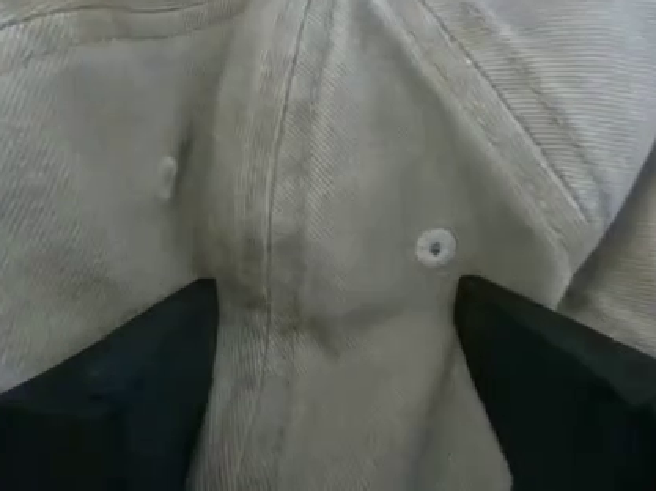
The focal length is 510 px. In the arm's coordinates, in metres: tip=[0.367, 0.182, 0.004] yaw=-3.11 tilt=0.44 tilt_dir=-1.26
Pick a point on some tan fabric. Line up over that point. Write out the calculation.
Tan fabric: pixel (232, 103)
Spot straight below the gripper: (334, 296)
Error right in the image ≈ -0.021 m
Error up in the image ≈ 0.041 m
Image right, in the arm's axes = (cos(yaw), sin(yaw)) = (cos(-3.11), sin(-3.11)) = (-1.000, -0.032)
Image up, in the arm's axes = (-sin(yaw), cos(yaw)) = (0.032, -1.000)
Move = error right × image right + error up × image up = -0.021 × (-1.000, -0.032) + 0.041 × (0.032, -1.000) = (0.022, -0.040) m
New position = tip + move = (0.367, 0.182) + (0.022, -0.040) = (0.389, 0.142) m
Length of the move = √(0.022² + (-0.040)²) = 0.046 m
Already lined up (within 0.02 m)? 0.046 ≥ 0.02, so no
